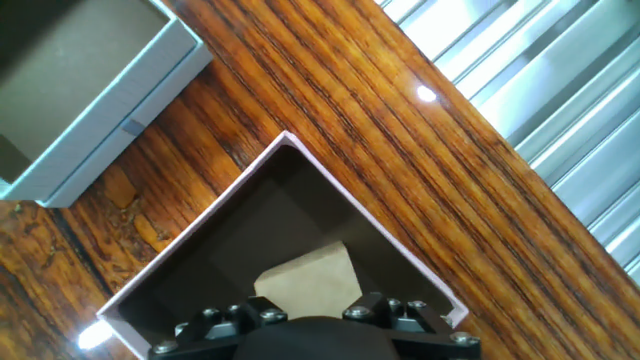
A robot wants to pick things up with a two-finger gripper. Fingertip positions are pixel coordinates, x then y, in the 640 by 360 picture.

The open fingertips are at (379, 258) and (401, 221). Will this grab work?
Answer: Yes

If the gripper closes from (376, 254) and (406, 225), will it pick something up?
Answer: Yes

